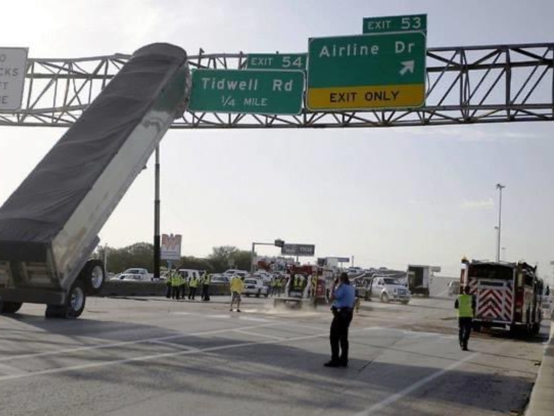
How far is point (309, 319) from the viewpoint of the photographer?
1037 inches

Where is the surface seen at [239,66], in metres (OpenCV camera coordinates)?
(-1.23, -4.69, 23.72)

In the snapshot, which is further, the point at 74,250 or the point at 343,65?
the point at 343,65

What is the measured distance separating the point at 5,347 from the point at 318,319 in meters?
16.1

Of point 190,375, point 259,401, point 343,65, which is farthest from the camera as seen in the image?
point 343,65

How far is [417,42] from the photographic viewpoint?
70.3 ft

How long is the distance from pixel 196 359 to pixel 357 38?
13149 mm

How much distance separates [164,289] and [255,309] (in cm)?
1491

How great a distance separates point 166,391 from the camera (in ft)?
29.4

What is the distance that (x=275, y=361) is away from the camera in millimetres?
12610

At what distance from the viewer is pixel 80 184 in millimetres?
17587

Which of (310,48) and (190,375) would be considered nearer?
(190,375)

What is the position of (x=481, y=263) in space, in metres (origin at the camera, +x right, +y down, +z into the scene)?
(6.96, 1.89, 24.45)

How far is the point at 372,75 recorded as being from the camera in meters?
21.5

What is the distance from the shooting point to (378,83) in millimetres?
21328

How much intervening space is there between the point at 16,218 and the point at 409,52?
39.7ft

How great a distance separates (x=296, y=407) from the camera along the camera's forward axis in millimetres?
8528

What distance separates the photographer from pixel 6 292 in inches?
702

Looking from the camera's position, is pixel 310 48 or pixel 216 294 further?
pixel 216 294

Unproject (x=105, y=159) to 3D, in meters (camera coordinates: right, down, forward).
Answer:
(-4.39, -1.22, 18.20)

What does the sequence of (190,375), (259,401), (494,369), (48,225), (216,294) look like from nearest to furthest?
(259,401), (190,375), (494,369), (48,225), (216,294)

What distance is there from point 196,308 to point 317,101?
10.3 metres

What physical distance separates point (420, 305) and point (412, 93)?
3168 centimetres
